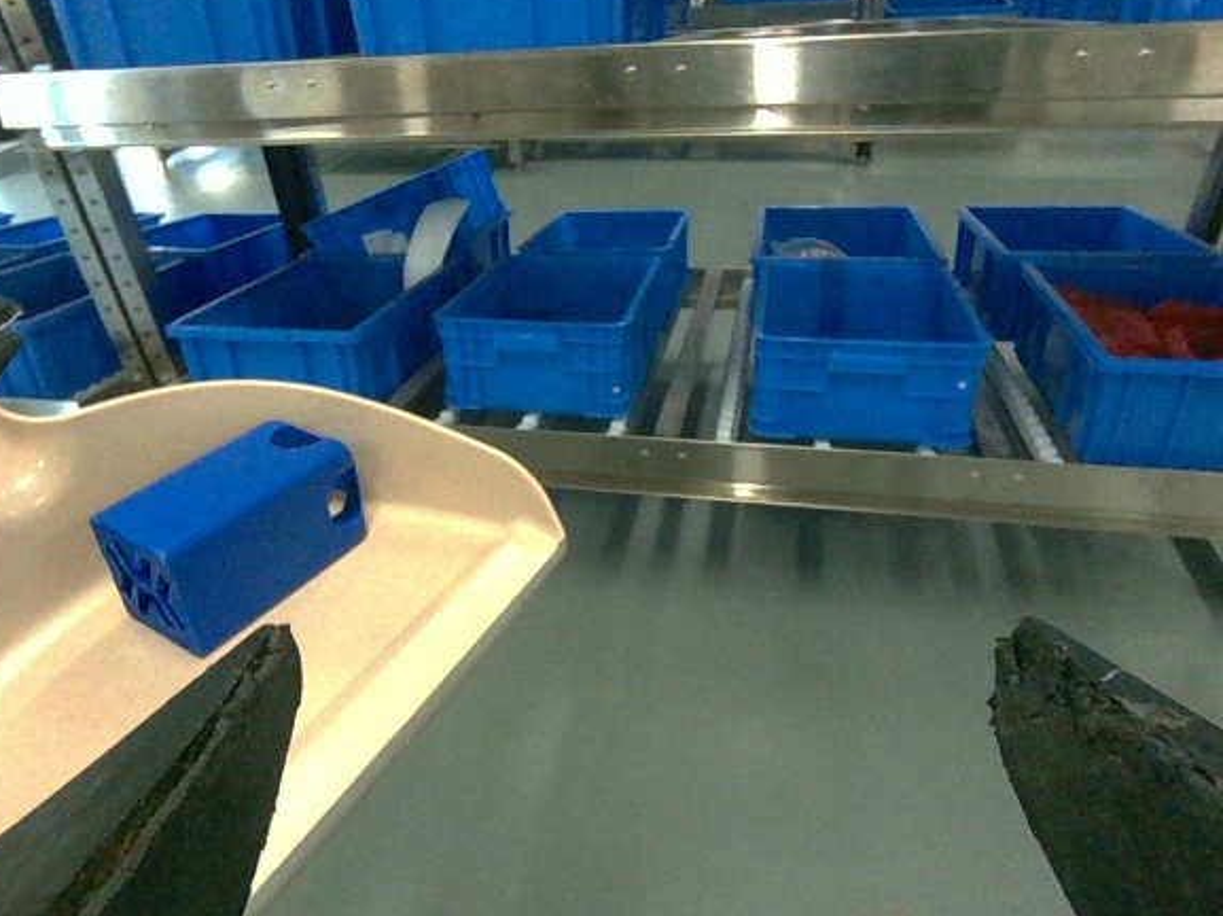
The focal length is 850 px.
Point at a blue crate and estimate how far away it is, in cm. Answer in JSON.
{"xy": [829, 353], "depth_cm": 120.0}
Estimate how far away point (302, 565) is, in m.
0.320
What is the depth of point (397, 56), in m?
1.012
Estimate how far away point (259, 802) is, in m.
0.088
